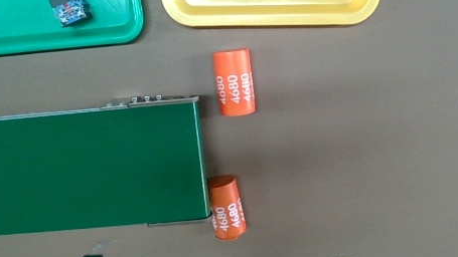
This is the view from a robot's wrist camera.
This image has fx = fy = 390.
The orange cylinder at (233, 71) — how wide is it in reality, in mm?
Just about 45 millimeters.
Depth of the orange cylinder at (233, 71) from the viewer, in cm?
Its depth is about 47.5 centimeters.
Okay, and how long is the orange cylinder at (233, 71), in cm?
8.0 centimeters or so.
